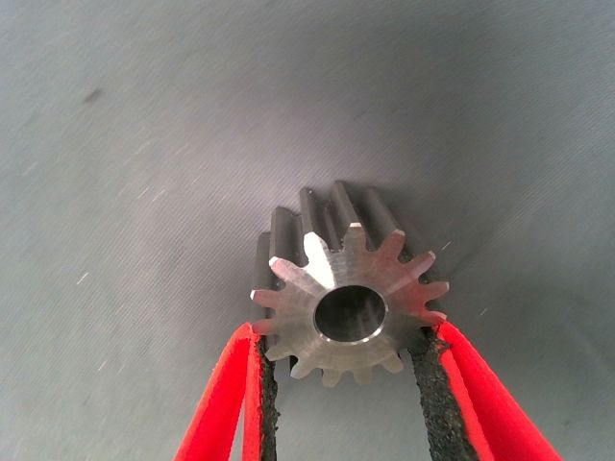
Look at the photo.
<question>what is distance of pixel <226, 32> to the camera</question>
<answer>0.079 m</answer>
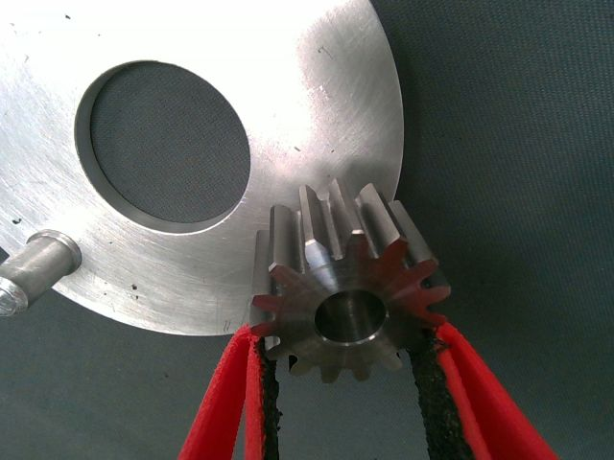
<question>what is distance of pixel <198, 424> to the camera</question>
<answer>0.063 m</answer>
